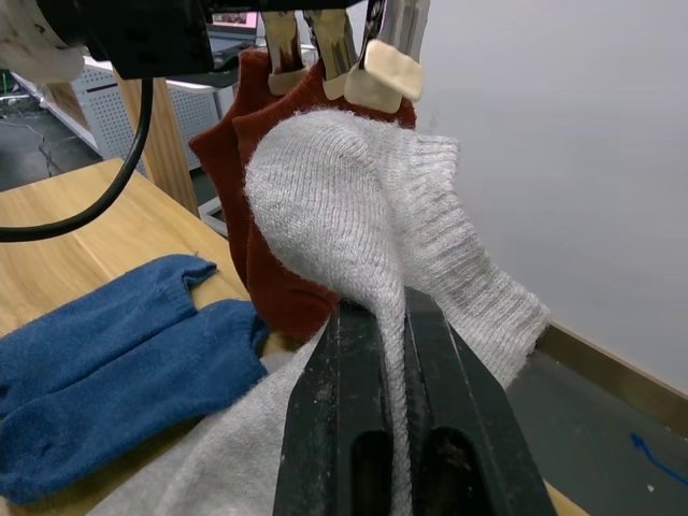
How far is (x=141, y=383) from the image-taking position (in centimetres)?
25.9

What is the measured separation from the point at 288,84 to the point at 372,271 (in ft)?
0.429

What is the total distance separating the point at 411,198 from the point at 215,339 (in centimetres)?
22.2

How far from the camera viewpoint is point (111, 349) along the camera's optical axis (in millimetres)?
278

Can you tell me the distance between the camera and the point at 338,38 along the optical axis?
14.5cm

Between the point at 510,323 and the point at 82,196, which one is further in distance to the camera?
the point at 82,196

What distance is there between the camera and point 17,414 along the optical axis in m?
0.230

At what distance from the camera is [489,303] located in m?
0.103

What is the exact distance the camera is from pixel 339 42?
0.478 feet

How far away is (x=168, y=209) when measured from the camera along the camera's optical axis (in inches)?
17.05

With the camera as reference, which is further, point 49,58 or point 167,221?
point 167,221

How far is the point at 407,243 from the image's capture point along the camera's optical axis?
10.2 cm

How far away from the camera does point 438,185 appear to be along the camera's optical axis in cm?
10.6

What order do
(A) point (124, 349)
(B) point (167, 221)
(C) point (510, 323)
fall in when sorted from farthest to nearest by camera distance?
(B) point (167, 221)
(A) point (124, 349)
(C) point (510, 323)

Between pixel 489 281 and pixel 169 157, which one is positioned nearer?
pixel 489 281

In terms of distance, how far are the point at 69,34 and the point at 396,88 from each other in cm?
10.2

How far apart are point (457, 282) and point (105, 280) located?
331mm

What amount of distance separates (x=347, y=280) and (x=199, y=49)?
9.7cm

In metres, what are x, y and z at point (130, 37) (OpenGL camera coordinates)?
(-0.064, 0.065, -0.124)

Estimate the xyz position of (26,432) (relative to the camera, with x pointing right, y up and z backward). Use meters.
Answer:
(-0.174, -0.097, -0.227)

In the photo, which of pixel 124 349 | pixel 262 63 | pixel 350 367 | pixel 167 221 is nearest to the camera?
pixel 350 367

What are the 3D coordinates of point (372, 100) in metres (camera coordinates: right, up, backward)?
(0.009, 0.049, -0.134)
